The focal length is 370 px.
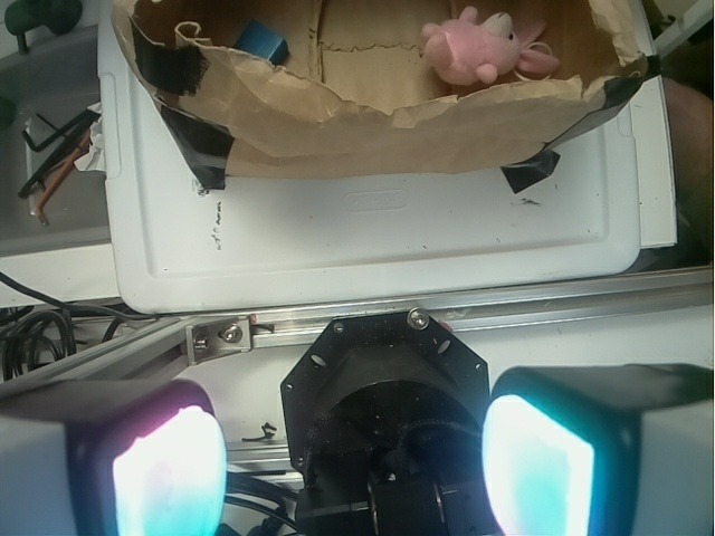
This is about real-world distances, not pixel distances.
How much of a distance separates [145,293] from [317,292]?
0.140 meters

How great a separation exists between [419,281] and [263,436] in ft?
0.558

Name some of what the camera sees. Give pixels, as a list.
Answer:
- metal rail (447, 318)

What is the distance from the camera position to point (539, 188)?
28.0 cm

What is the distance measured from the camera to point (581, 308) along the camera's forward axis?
274 millimetres

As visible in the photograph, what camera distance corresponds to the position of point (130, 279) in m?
0.293

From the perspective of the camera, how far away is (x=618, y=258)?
0.272 m

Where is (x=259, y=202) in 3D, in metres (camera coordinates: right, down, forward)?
(-0.064, -0.056, 0.292)

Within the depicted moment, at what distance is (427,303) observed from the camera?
0.280 metres

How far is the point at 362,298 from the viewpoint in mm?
284

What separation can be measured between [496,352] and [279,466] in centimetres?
18.9

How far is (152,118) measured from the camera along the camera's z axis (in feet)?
0.974

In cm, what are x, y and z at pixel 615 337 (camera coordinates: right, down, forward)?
(21.3, 5.0, 27.2)

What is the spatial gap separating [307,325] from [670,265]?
0.293 m

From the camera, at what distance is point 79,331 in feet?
0.979
